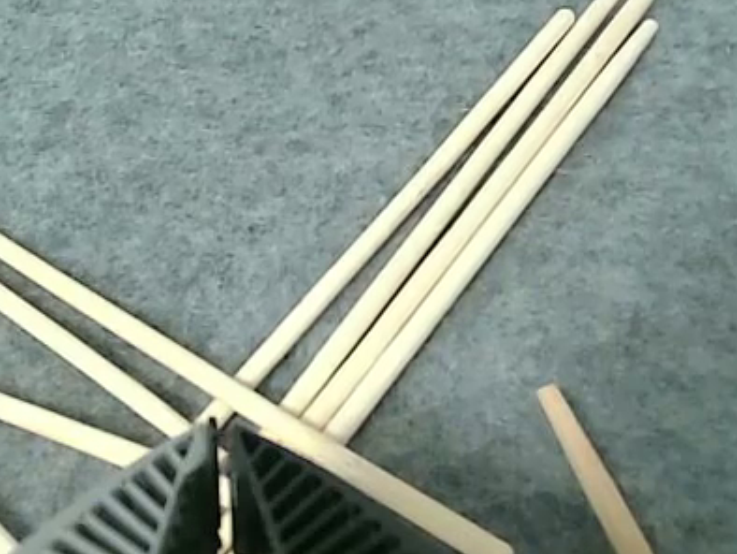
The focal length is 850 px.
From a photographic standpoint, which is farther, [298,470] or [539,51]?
[539,51]

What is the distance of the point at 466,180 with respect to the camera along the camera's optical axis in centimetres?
19.1

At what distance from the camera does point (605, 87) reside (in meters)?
0.201

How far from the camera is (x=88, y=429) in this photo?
0.165 metres

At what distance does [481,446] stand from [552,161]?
0.064 meters

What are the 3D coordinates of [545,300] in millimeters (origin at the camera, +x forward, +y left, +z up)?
(182, -36, -5)

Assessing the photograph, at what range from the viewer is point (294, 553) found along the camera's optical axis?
98 mm

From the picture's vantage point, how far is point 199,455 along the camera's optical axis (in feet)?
0.383

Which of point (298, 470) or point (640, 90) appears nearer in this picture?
point (298, 470)

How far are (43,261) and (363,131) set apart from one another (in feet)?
0.261

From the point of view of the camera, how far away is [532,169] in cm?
19.0

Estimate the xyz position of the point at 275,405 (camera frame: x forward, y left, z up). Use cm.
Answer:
(16.9, 1.9, -2.6)

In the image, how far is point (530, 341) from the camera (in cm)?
17.8

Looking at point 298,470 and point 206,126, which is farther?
point 206,126

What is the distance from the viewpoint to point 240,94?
20.7 cm

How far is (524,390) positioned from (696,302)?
41mm

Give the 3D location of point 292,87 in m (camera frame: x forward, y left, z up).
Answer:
(0.208, 0.019, 0.046)

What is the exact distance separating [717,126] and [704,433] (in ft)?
0.233

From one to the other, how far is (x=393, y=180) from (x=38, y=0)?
114 millimetres

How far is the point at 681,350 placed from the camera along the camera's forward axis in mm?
178

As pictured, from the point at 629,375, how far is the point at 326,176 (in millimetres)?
77
